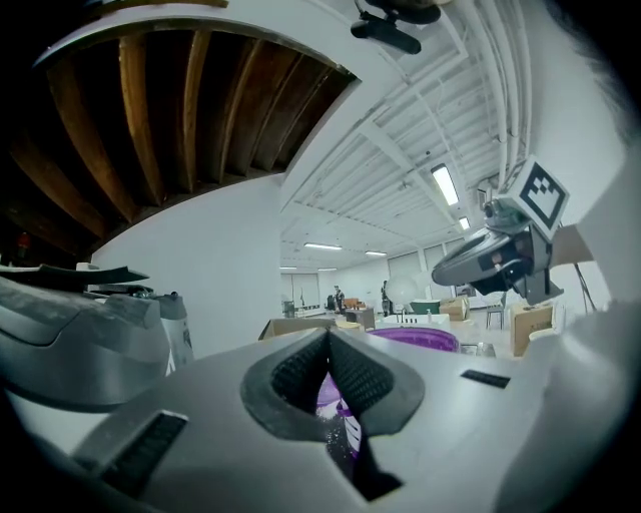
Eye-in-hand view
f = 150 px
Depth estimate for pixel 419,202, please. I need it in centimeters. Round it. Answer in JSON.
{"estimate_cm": 267}

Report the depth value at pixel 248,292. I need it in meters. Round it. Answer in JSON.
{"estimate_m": 1.34}

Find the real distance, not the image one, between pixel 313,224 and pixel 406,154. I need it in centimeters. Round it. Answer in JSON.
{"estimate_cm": 220}

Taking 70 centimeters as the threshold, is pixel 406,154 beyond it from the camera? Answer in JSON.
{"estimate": true}

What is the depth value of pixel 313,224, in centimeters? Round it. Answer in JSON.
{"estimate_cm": 327}

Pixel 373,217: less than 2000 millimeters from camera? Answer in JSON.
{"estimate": false}

